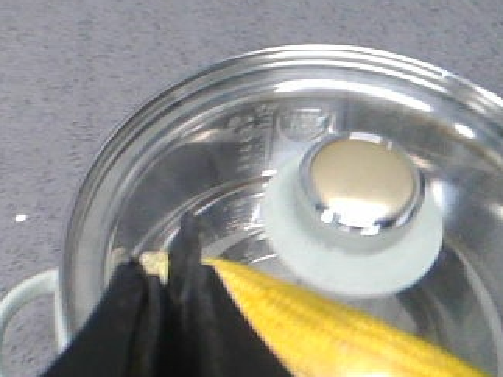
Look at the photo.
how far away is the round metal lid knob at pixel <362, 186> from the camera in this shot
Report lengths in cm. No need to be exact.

about 28 cm

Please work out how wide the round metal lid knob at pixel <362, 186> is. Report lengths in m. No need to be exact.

about 0.04 m

